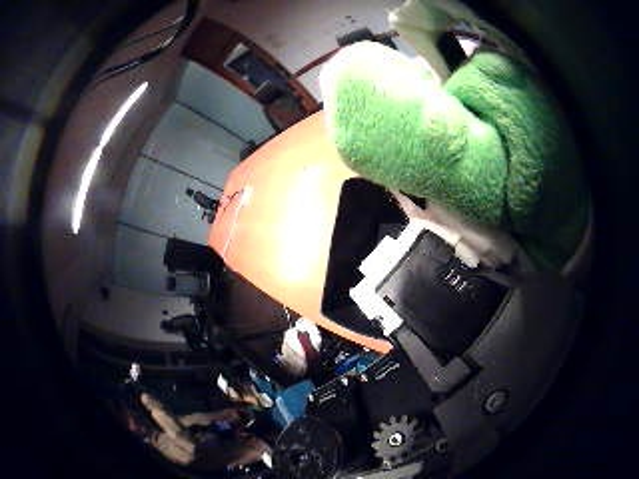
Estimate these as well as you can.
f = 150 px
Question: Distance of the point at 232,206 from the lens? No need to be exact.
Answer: Approximately 1.5 m

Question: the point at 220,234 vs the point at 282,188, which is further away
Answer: The point at 220,234

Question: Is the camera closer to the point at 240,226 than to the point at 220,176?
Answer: Yes

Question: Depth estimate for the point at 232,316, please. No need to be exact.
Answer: Approximately 2.5 m

